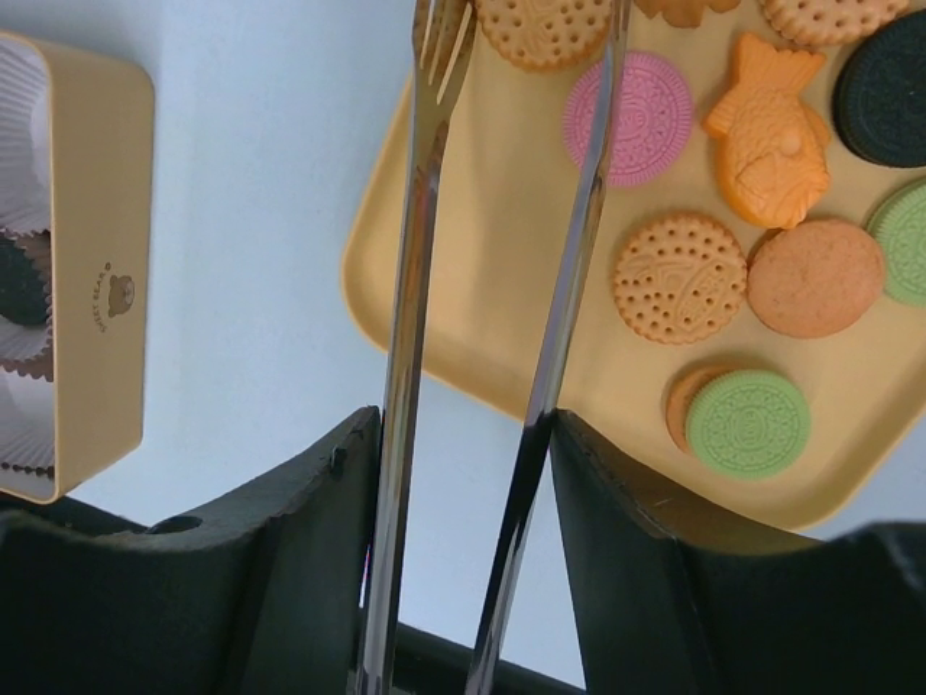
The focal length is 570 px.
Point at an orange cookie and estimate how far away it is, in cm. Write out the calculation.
Pixel: (680, 271)
Opposite edges: (614, 278), (745, 278)
Apparent size = 745 − 614 = 131 px
Real size ≈ 4.6 cm
Depth = focal length × real size / apparent size = 570 × 4.6 / 131 = 20.0 cm
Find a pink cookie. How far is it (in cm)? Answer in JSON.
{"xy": [654, 126], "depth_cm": 19.5}
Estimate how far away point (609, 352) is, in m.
0.227
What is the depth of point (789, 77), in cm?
18.1
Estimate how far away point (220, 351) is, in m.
0.266
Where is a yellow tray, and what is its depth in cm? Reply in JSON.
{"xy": [510, 180], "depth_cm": 21.5}
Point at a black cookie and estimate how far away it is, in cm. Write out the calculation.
Pixel: (878, 97)
Opposite edges: (878, 32), (878, 164)
Apparent size = 164 − 32 = 132 px
Real size ≈ 3.9 cm
Depth = focal length × real size / apparent size = 570 × 3.9 / 132 = 16.8 cm
